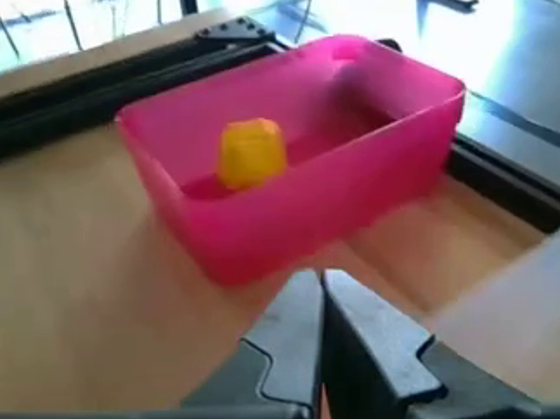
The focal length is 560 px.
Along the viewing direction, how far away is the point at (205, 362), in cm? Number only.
27.4
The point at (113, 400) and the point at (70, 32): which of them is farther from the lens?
point at (70, 32)
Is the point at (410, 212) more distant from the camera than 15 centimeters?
Yes
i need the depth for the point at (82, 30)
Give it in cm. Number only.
283.7
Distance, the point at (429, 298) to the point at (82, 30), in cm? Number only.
292.8
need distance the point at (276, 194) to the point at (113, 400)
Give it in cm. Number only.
12.4
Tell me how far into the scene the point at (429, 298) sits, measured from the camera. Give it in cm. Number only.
29.2
